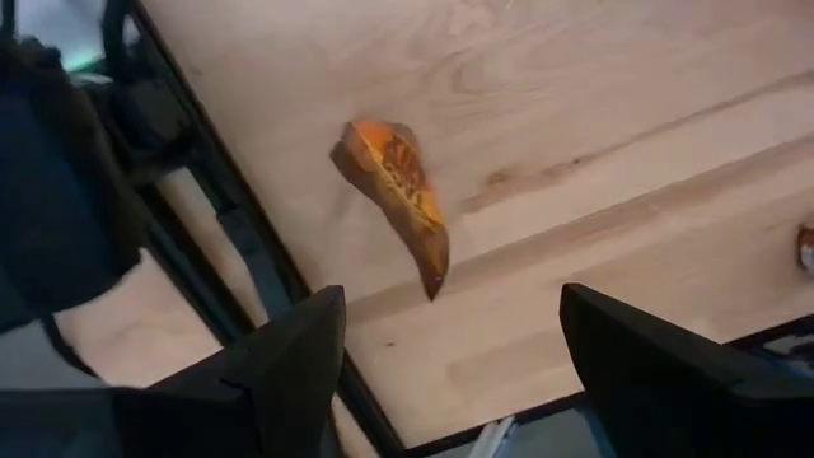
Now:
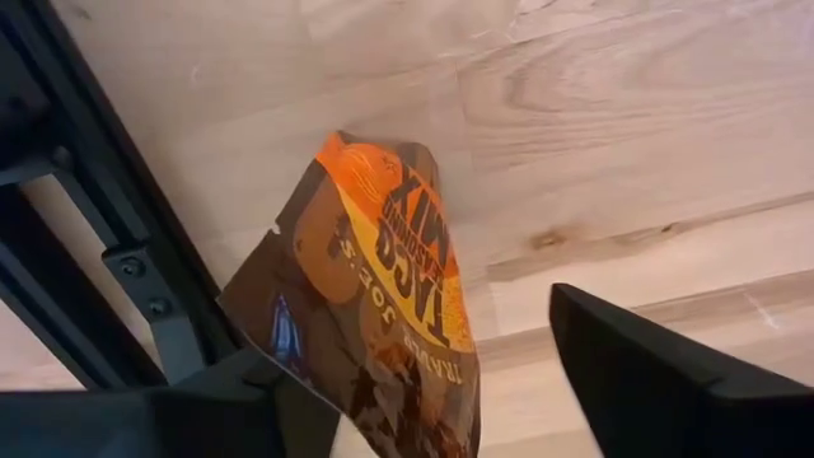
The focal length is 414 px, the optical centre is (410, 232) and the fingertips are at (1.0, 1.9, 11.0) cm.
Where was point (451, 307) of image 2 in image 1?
[427, 200]
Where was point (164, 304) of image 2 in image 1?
[255, 246]
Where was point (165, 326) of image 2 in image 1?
[257, 261]
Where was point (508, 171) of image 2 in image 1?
[460, 134]
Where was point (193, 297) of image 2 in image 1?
[271, 243]
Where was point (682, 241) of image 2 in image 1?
[590, 168]
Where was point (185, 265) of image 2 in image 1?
[264, 222]
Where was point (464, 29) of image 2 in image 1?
[421, 51]
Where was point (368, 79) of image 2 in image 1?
[366, 87]
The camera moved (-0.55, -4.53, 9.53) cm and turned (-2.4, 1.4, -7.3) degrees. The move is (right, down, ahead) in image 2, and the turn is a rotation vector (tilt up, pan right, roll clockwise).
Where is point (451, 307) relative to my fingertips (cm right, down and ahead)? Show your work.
Same point in image 1: (427, 200)
Lens distortion: small
Without the rotation = (427, 200) rotated by (2.4, -1.4, 7.3) degrees = (422, 184)
Disparity in y = 184 - 307 = -123 px
Pixels from centre = 184 - 232 = -48 px
Depth = (focal length * move down - pixels from centre * move ahead) / disparity = (414 * (-4.53) - (-48) * 9.53) / (-123) = (-1875.42 - (-457.44)) / (-123) = -1417.98 / (-123) = 11.5 cm
Right of the camera = (x - centre x) * depth / focal length = (451 - 410) * 11.5 / 414 = 1.1 cm
Down from the camera = (y - centre y) * depth / focal length = (307 - 232) * 11.5 / 414 = 2.1 cm
Offset = (right, down, depth) - fingertips = (1.1, 2.1, 11.5) - (1.0, 1.9, 11.0) = (0.1, 0.2, 0.5) cm
Between the fingers? yes
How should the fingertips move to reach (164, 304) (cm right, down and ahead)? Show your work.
Same point in image 1: (255, 246)
Lens distortion: small
Without the rotation = (255, 246) rotated by (2.4, -1.4, 7.3) degrees = (244, 208)
Disparity in y = 208 - 304 = -96 px
Pixels from centre = 208 - 232 = -24 px
Depth = (focal length * move down - pixels from centre * move ahead) / disparity = (414 * (-4.53) - (-24) * 9.53) / (-96) = (-1875.42 - (-228.72)) / (-96) = -1646.7 / (-96) = 17.2 cm
Right of the camera = (x - centre x) * depth / focal length = (164 - 410) * 17.2 / 414 = -10.2 cm
Down from the camera = (y - centre y) * depth / focal length = (304 - 232) * 17.2 / 414 = 3.0 cm
Offset = (right, down, depth) - fingertips = (-10.2, 3.0, 17.2) - (1.0, 1.9, 11.0) = (-11.2, 1.1, 6.2) cm
Between the fingers? no
